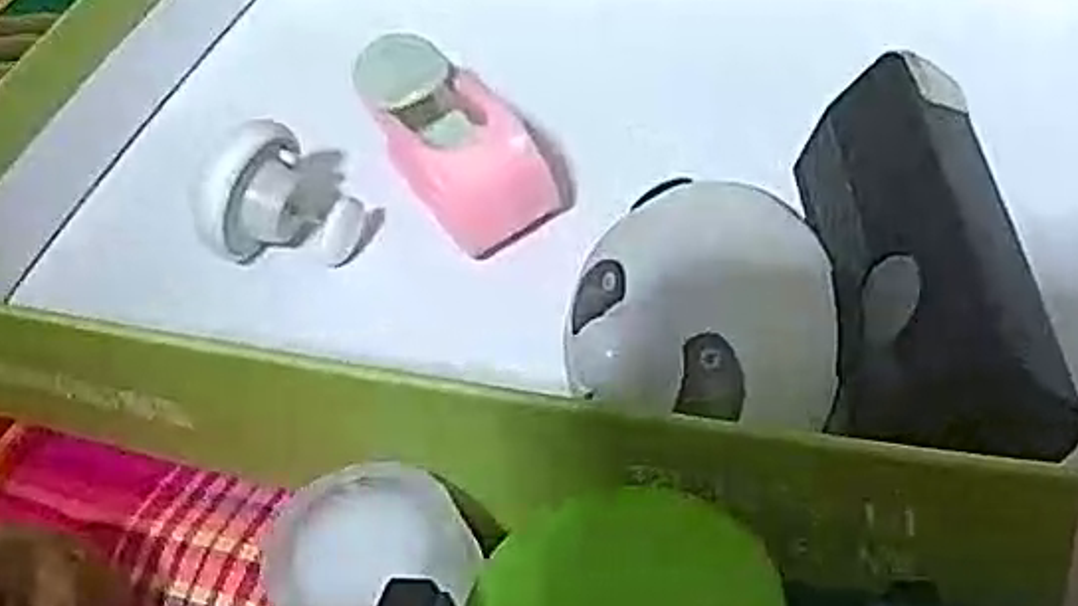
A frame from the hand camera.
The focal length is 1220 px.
Q: With the gripper at the image centre, which of its sides is less likely to bump the white knob, right or left?
A: right
Q: Where would you grab the white knob, its left or right side, to pull it out toward the nearest side edge of the image?
A: left
Q: Scanning the photo bottom row first and moving up, which gets encountered earlier, the pink clip or the black block seen at (940,252)?
A: the black block
Q: Would nudging the black block seen at (940,252) rightward in the camera's view give it more room from the pink clip?
A: yes
Q: True or false: from the camera, it is false that the pink clip is left of the black block seen at (940,252)?
A: false
